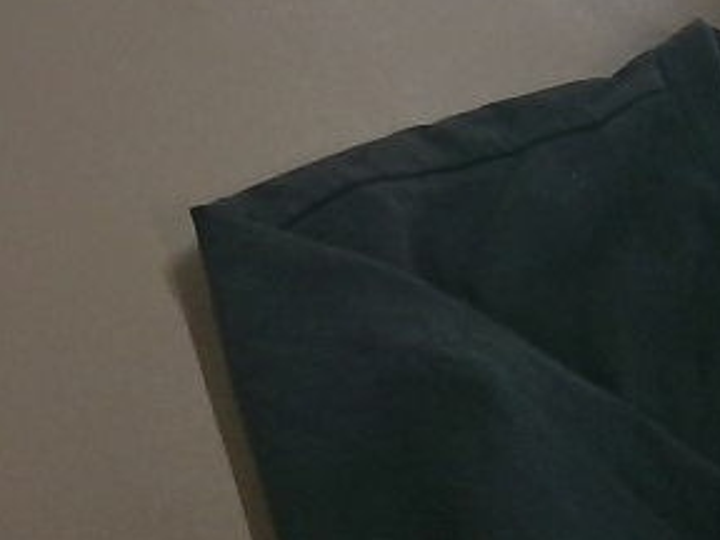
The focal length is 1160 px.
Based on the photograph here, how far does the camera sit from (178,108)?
270 millimetres

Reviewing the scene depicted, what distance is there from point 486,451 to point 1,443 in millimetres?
90

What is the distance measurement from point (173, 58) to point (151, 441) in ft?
0.34

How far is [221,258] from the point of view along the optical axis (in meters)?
0.24

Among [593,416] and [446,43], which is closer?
[593,416]

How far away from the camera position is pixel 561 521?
21.7cm

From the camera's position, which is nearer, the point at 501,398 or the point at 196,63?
the point at 501,398

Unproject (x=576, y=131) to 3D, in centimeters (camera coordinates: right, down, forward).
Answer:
(5.3, -3.4, 28.5)

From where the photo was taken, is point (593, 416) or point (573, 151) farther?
point (573, 151)

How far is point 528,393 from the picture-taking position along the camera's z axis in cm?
23.1

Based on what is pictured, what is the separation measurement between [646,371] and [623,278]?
0.02 meters

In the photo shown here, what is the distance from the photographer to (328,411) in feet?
0.72

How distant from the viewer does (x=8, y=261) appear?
235 millimetres

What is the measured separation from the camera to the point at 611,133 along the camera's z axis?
0.28 metres

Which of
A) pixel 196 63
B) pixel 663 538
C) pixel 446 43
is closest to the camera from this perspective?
pixel 663 538

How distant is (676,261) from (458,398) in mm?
72

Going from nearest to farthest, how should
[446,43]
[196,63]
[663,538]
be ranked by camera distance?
[663,538] → [196,63] → [446,43]

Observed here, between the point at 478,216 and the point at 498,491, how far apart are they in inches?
2.79

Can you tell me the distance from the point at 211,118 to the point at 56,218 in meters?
0.05

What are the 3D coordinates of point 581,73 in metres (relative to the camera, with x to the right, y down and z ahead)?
(0.058, -0.051, 0.307)

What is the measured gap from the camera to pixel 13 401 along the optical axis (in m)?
0.22

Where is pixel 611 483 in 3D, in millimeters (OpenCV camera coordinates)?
(48, 41, 227)

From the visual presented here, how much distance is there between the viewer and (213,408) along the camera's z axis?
22.7cm
